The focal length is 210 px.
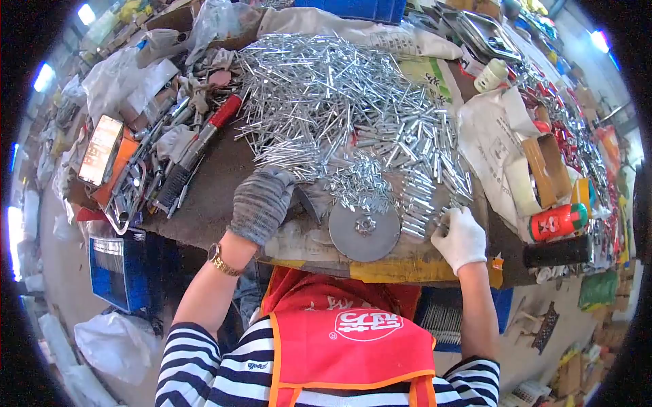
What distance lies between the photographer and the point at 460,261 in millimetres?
288

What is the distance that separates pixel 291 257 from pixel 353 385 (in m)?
0.238

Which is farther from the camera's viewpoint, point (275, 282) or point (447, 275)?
point (275, 282)

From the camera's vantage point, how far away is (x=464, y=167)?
1.373 ft

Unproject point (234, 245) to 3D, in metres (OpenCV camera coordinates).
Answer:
(-0.138, 0.046, 0.269)

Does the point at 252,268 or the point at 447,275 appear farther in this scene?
the point at 252,268

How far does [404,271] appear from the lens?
359 millimetres

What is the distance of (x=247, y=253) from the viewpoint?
0.279 metres

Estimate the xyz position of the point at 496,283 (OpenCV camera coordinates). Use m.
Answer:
(0.380, 0.166, 0.353)

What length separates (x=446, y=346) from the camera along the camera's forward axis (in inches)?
21.13

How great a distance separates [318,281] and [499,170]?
53.4 cm

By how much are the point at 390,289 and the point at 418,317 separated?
20.4 cm

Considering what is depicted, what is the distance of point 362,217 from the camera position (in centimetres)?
36.4

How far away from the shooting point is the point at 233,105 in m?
0.382

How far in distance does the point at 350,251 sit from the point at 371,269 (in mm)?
50

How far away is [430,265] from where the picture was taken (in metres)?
0.363

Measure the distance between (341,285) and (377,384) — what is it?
26.9 cm

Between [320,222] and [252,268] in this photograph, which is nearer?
[320,222]

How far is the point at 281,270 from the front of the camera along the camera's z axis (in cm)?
46.7

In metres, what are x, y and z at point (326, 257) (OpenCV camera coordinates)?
(-0.010, 0.079, 0.355)

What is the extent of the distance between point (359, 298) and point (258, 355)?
24.7 centimetres
